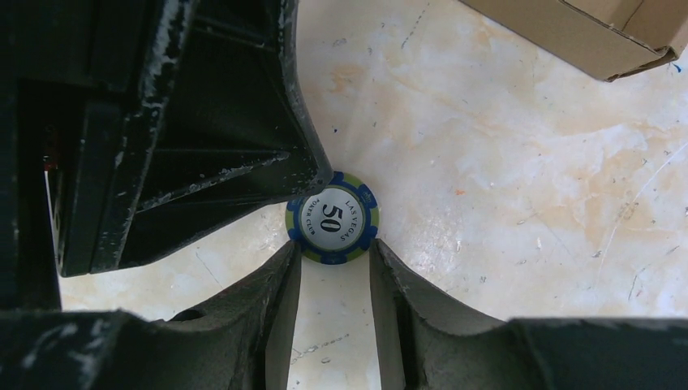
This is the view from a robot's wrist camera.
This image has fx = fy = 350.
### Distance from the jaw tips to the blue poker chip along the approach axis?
Along the tool axis, the blue poker chip sits beyond the tool tip by 0.8 cm.

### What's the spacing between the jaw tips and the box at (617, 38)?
From the fingertips, the distance to the box comes to 12.5 cm.

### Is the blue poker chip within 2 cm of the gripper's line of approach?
yes

